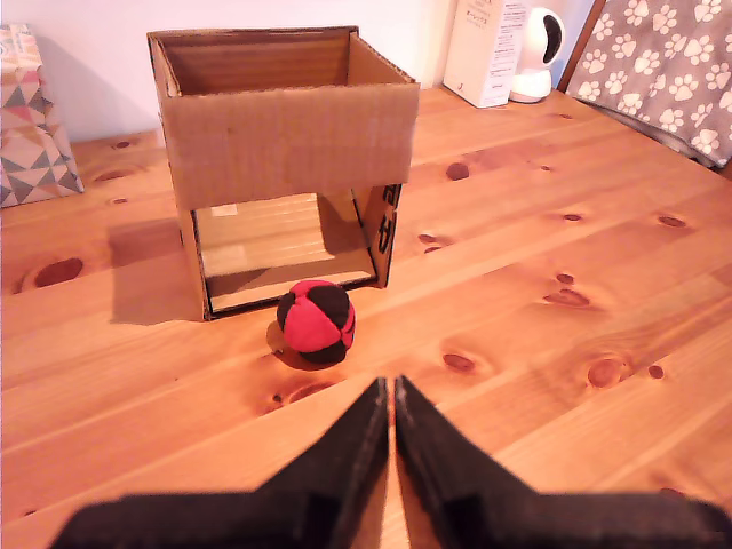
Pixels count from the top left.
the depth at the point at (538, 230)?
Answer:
About 20.2 inches from the camera.
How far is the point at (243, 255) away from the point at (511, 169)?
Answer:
Roughly 13.8 inches.
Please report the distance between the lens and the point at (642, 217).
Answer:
About 21.6 inches.
